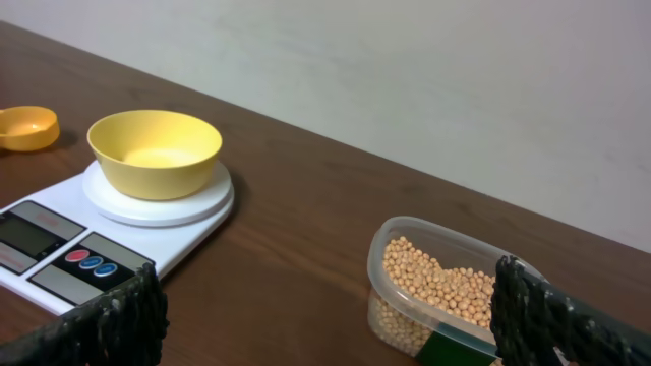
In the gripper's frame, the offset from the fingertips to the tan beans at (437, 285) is 9.4 cm right, 11.8 cm down and 13.9 cm forward.
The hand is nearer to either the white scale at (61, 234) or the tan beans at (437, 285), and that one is the tan beans.
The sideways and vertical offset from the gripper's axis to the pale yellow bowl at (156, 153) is 18.1 cm left and 4.8 cm down.
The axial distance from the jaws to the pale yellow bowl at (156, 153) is 26.2 cm.
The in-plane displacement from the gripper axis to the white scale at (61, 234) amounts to 22.1 cm left and 8.4 cm down.
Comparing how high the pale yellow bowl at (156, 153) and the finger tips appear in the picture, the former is higher.
